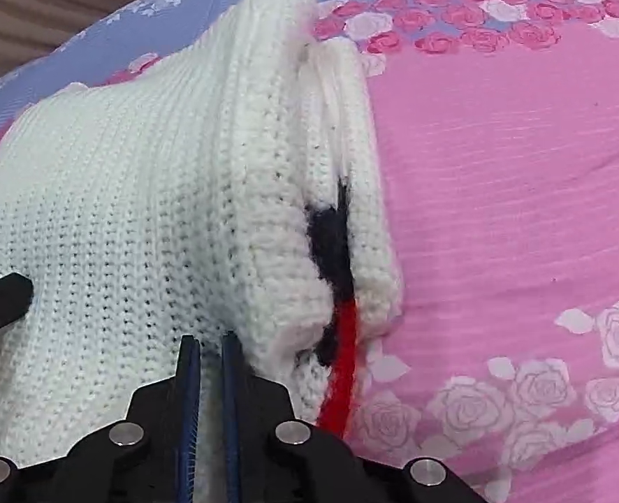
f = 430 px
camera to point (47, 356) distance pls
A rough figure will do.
Somewhere near 14 cm.
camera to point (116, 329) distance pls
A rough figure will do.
Somewhere near 13 cm.
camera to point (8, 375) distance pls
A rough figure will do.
Somewhere near 14 cm.
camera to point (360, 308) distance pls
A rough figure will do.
Somewhere near 14 cm.
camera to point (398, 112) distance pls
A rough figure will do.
Somewhere near 23 cm.
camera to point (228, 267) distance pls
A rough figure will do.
Somewhere near 12 cm.
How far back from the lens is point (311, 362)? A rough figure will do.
Somewhere near 13 cm.
